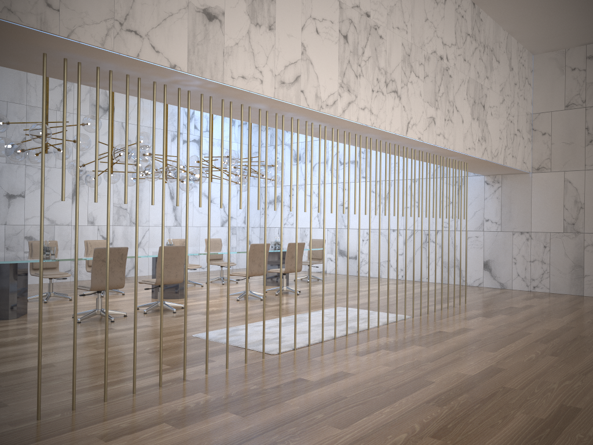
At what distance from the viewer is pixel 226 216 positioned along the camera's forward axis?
1496 centimetres

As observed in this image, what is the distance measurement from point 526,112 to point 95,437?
400 inches

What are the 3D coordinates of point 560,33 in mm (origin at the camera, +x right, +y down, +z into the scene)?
(4983, -3553, 9681)

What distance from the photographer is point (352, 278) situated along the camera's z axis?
42.7 ft

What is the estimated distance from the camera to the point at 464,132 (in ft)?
26.7

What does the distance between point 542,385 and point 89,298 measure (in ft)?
24.1

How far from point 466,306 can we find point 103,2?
7265 millimetres

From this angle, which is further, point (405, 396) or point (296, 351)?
point (296, 351)

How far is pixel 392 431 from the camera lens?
3.31 metres

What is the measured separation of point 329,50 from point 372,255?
8.56 meters

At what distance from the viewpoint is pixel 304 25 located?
5090mm

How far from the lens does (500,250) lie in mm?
11260

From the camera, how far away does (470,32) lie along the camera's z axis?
829cm

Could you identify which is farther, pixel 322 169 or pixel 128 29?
pixel 322 169

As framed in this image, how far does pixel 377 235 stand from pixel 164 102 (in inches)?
383

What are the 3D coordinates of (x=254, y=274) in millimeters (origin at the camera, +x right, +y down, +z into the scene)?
(-738, 911, 9026)

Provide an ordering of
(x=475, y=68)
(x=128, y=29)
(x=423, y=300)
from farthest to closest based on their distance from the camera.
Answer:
(x=423, y=300), (x=475, y=68), (x=128, y=29)

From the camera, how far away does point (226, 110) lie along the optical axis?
5.31 metres

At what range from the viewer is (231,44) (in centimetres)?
436

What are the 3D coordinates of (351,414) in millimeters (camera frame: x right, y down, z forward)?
(385, 1347, 3615)

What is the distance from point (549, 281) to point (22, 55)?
405 inches

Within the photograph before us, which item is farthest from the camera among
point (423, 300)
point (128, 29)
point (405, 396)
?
point (423, 300)

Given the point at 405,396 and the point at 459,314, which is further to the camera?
the point at 459,314
